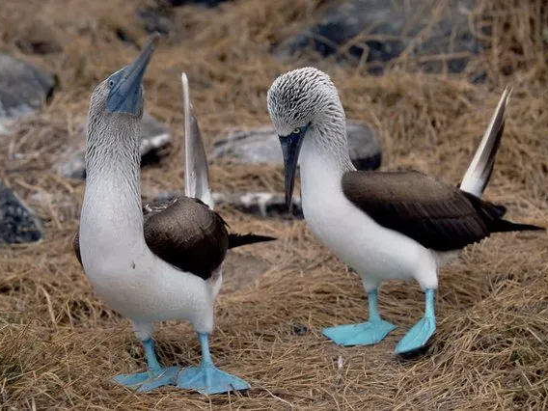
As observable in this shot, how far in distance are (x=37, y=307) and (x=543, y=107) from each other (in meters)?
4.07

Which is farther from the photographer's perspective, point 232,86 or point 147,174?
point 232,86

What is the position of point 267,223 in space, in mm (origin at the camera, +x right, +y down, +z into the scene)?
(-39, 112, 5992)

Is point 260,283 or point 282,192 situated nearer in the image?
point 260,283

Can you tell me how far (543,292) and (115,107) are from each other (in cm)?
216

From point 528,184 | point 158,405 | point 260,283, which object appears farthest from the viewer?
point 528,184

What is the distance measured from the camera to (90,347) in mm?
4142

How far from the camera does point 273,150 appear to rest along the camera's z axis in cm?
659

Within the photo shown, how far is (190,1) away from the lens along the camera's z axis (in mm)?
10063

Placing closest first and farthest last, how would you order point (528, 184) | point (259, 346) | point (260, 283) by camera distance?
point (259, 346)
point (260, 283)
point (528, 184)

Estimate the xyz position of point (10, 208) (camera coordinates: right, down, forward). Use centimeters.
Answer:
(-156, 2, 560)

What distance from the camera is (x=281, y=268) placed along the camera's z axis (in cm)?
546

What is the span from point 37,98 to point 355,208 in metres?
3.88

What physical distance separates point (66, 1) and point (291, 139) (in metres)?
6.12

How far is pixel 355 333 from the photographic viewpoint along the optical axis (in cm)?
452

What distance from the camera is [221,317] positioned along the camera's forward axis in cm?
488

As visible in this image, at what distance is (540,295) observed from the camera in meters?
4.41

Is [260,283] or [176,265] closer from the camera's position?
[176,265]

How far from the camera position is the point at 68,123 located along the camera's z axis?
7.00m

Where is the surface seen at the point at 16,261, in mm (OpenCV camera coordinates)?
(-1427, 313, 5277)

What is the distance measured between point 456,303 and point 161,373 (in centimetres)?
162

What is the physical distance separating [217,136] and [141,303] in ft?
11.0

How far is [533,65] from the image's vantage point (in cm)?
759
